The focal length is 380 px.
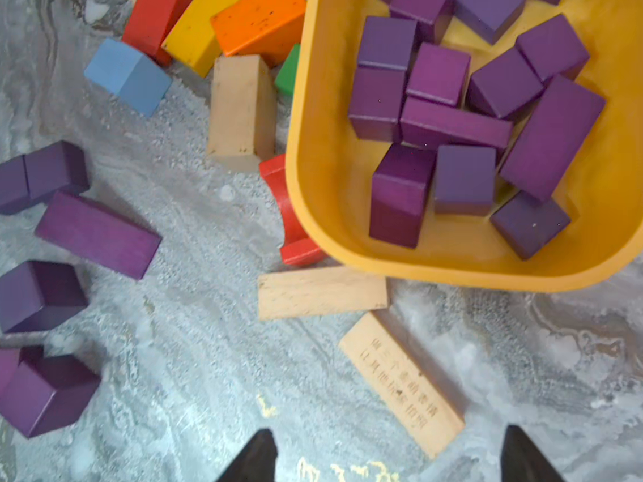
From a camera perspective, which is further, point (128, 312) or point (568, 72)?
point (128, 312)

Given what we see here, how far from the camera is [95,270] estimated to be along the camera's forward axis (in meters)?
0.28

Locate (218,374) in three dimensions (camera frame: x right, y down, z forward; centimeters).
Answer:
(-5.9, 7.5, 24.6)

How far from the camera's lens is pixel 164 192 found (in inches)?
10.83

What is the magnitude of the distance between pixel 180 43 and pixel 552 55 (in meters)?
0.23

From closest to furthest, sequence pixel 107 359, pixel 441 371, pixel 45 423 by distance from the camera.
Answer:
pixel 441 371, pixel 45 423, pixel 107 359

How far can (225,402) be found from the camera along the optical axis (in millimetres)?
242

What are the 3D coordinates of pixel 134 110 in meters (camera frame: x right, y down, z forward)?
(-0.127, -0.086, 0.291)

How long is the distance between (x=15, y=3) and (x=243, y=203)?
249 millimetres

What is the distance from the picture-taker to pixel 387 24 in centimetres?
21.3

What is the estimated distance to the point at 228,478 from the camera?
8.2 cm

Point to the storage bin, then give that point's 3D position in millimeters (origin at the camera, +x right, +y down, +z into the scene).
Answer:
(486, 276), at (69, 13, 149)

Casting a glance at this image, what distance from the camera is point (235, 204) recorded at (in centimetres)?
25.9

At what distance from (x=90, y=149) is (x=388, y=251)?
22.2 centimetres

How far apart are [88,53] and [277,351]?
0.25 m

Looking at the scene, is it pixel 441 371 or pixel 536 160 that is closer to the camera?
pixel 536 160

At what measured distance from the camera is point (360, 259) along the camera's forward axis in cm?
16.4

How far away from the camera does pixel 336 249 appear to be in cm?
16.7
